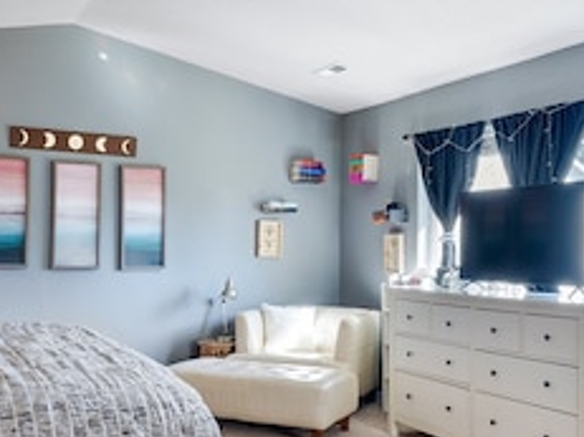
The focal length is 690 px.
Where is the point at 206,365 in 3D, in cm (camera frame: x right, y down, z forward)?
(-60, 101, 471)

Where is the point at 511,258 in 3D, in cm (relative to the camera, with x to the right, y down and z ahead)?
(131, 25, 418)

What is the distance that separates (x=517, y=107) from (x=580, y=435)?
84.0 inches

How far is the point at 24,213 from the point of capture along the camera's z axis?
4.77 m

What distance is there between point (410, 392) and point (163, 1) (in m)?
2.94

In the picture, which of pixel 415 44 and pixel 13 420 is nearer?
pixel 13 420

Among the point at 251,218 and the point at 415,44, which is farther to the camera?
the point at 251,218

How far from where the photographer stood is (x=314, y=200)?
239 inches

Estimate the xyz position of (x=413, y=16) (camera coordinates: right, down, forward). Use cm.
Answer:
(67, -113, 395)

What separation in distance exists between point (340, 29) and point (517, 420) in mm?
2489

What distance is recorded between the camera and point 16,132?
4.75 meters

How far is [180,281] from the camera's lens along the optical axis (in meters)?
5.33

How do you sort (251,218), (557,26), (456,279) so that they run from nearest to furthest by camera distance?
(557,26)
(456,279)
(251,218)

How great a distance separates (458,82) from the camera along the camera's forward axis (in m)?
5.04

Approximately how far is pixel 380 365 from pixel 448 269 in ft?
3.13

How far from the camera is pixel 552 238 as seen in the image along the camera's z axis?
3965 millimetres

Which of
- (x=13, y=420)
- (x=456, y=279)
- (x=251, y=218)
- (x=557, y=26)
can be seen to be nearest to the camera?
(x=13, y=420)

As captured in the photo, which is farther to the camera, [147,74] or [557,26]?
[147,74]

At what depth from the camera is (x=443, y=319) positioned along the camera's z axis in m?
4.26

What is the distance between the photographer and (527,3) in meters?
3.64

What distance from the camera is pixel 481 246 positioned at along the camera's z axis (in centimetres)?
441

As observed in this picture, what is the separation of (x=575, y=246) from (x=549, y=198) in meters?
0.32

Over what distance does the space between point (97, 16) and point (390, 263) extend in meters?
2.85
